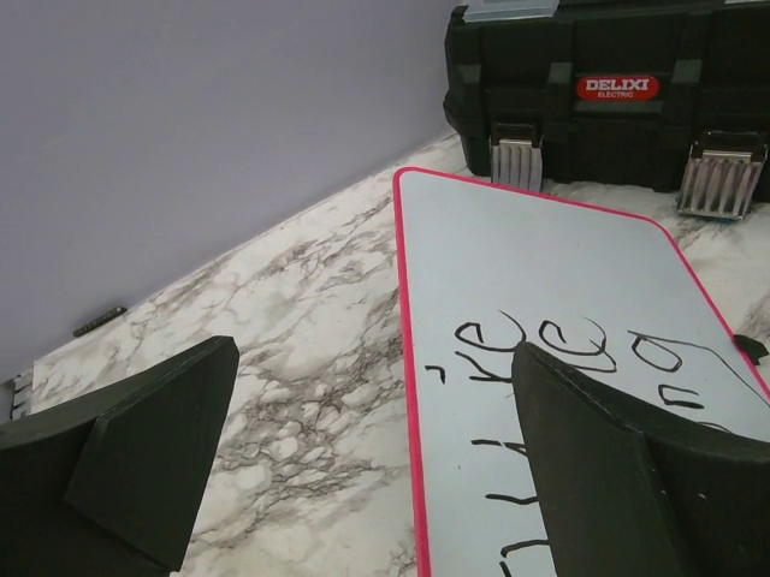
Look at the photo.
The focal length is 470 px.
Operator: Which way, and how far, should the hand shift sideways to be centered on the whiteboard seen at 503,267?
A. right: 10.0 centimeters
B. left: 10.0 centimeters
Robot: A
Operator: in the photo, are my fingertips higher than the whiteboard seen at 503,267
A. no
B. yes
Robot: A
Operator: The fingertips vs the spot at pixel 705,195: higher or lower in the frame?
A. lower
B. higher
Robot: A
